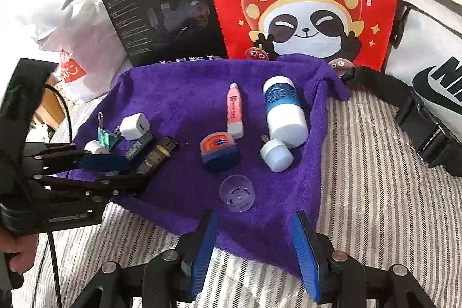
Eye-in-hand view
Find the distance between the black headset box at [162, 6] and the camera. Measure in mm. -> 228 mm
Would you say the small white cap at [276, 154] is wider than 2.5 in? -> No
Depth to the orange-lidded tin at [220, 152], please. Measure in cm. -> 18.7 cm
